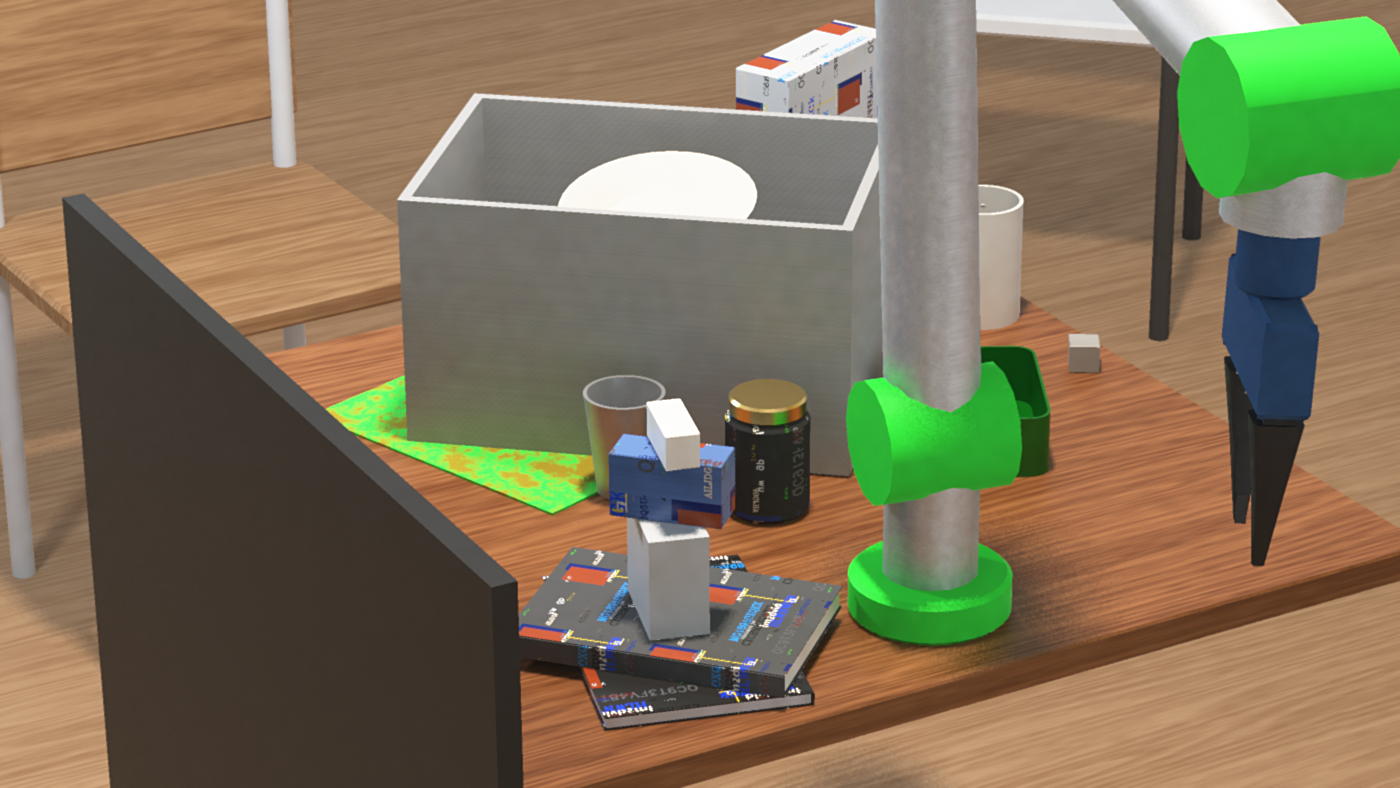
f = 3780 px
farther object (the cube seen at (1083, 353) | the box seen at (673, 434)) = The cube
camera-to-pixel (684, 509) distance = 2.81 meters
far object pixel (608, 725) vs pixel (681, 186) = Pixel (681, 186)
